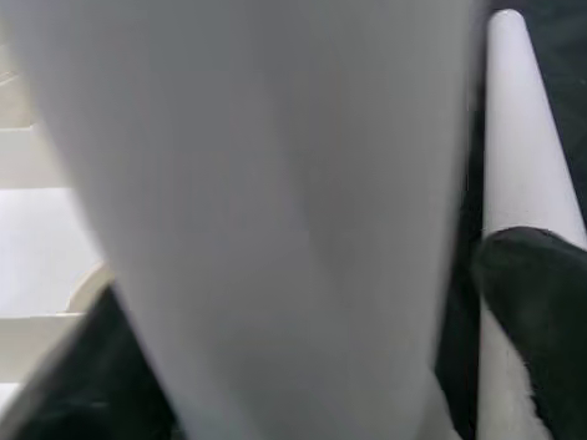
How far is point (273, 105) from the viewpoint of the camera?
4.6cm

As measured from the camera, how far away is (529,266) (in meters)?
0.078

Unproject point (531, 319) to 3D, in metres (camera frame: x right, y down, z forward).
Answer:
(0.036, 0.015, 0.075)

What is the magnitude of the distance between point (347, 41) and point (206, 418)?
4.8cm

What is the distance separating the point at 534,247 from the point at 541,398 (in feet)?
0.078

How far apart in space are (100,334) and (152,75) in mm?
35

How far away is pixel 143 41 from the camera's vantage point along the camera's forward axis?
41mm

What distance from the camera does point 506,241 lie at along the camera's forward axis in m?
0.090

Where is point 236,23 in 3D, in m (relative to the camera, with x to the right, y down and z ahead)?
(-0.005, -0.018, 0.047)

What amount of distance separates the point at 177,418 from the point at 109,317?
0.052 feet

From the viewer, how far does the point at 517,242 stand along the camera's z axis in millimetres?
88

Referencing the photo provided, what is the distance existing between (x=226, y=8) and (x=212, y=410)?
0.154ft

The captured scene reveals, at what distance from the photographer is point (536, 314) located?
7.4 cm

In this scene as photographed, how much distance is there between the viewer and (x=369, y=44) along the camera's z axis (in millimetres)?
45

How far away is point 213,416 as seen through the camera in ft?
0.210

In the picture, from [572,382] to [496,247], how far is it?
0.094ft

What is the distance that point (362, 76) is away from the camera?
0.046m

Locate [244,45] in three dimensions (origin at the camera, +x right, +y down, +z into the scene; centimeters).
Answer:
(-0.4, -1.6, 4.6)
